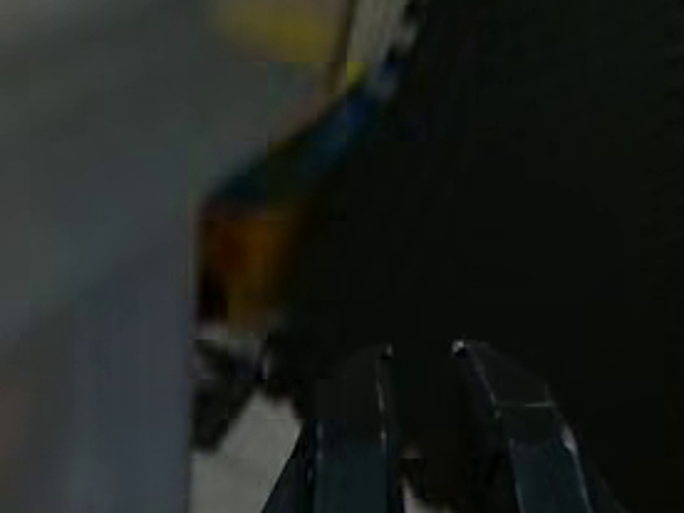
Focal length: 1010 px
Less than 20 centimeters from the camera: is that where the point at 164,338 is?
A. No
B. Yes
A
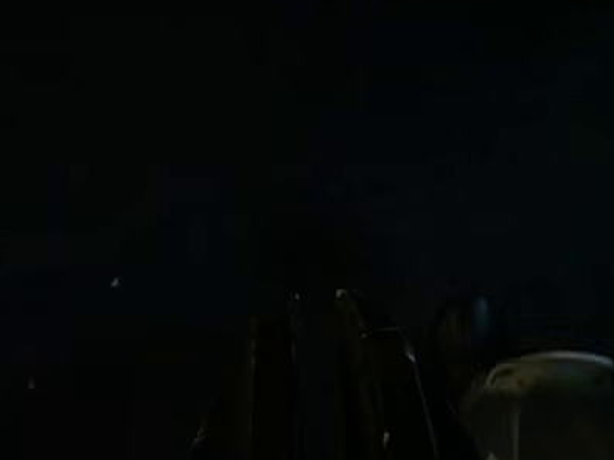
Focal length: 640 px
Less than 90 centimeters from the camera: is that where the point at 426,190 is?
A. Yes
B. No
A
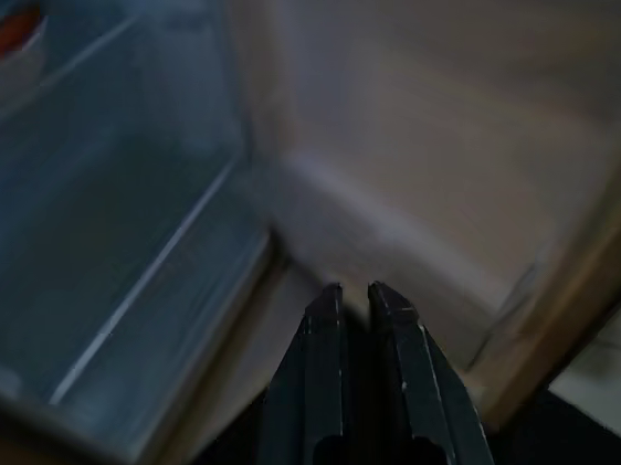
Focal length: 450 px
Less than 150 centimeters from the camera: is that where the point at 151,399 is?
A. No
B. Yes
B
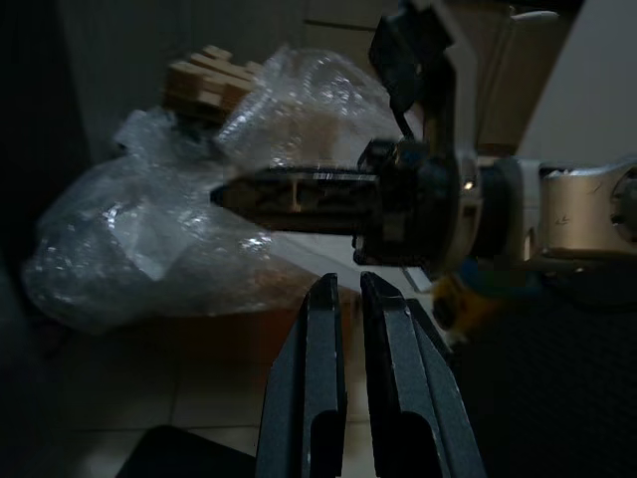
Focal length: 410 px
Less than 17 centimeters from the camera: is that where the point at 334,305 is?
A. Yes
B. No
A
